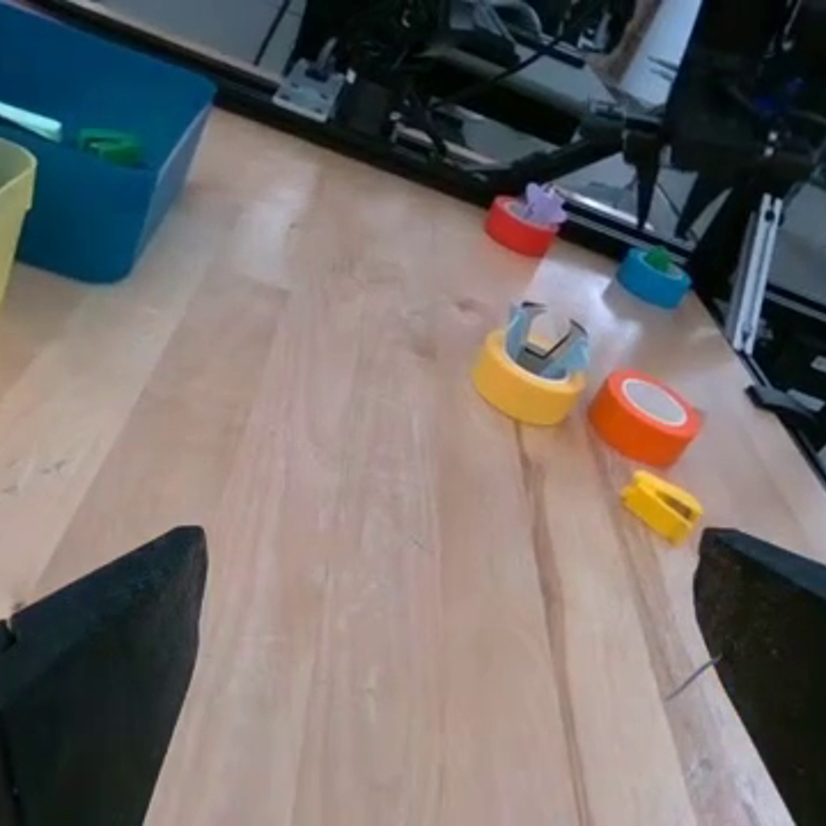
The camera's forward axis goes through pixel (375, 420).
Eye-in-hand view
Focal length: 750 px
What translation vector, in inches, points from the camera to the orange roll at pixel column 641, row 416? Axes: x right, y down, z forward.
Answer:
[6.0, -0.1, 16.7]
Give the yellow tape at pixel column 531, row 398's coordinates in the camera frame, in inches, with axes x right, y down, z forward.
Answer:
[3.4, -0.5, 16.2]
